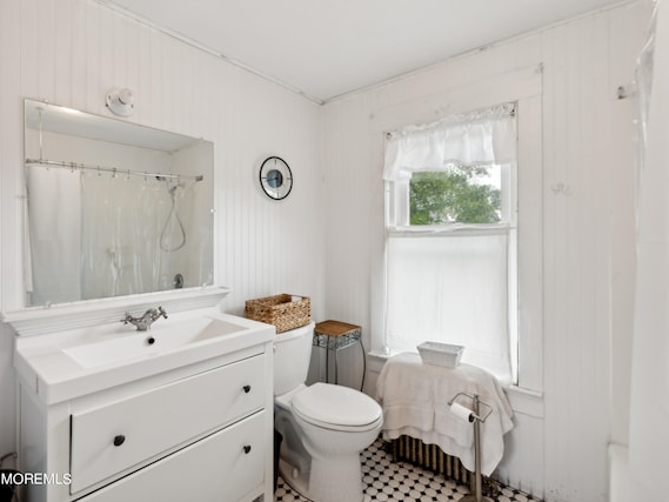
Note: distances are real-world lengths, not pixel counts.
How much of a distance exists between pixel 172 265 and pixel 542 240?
1917mm

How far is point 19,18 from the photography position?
4.25 ft

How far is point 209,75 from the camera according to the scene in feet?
6.28

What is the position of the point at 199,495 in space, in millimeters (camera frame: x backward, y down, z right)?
(-1310, 952, -527)

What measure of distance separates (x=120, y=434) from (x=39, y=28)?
1.59m

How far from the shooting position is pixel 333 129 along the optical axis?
8.36 ft

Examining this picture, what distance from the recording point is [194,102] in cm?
185

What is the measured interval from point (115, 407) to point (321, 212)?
1821mm

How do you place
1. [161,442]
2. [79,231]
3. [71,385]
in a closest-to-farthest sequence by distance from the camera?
1. [71,385]
2. [161,442]
3. [79,231]

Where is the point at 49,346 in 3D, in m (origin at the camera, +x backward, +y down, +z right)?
(-1.32, 0.38, -1.12)

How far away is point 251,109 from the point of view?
2.14 metres

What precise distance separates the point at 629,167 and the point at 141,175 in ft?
6.78

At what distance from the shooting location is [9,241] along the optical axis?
1.29 metres

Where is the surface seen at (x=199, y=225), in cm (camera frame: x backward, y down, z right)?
(-189, -15, -76)

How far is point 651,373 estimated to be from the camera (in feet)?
2.15

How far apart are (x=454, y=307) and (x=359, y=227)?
836 millimetres

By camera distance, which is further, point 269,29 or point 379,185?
point 379,185

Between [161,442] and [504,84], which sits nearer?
[161,442]

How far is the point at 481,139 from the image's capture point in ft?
6.15

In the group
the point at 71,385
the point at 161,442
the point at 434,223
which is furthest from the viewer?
the point at 434,223

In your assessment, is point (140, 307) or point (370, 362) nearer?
point (140, 307)

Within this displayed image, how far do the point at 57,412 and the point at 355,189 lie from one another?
1.96m

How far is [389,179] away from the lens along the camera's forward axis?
86.8 inches
